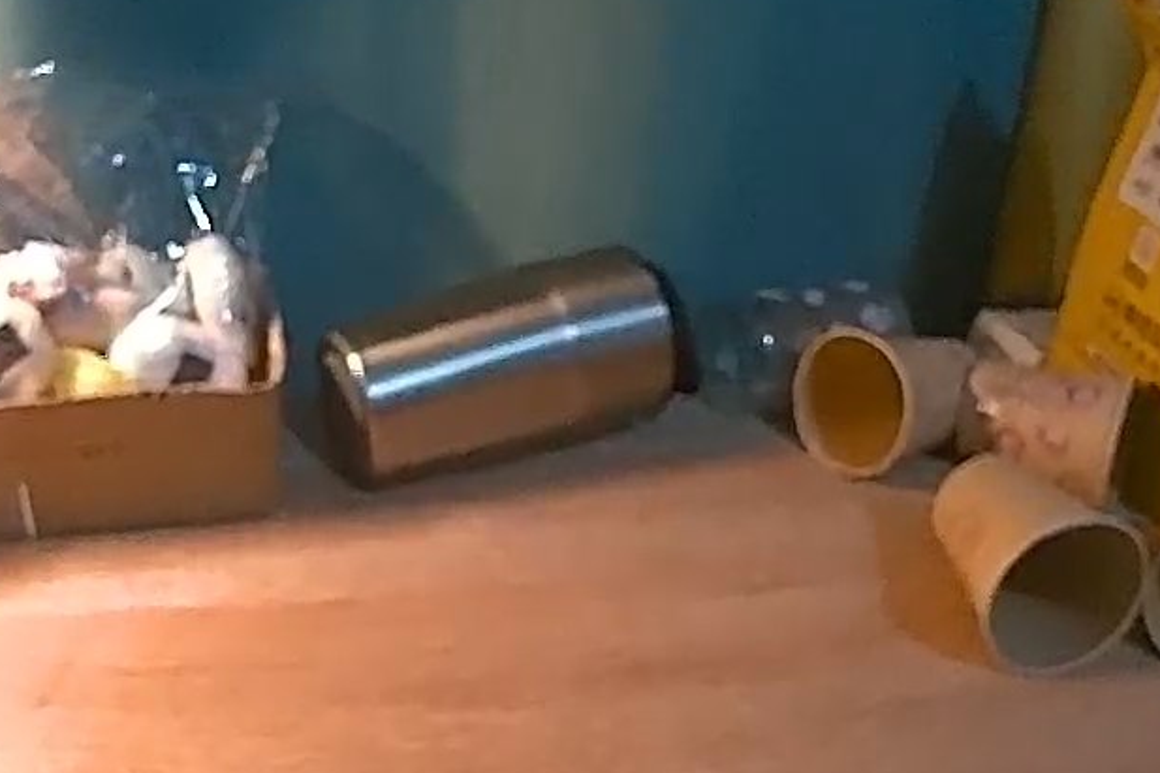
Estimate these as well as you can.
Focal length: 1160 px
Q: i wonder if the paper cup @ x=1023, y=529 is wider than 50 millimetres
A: Yes.
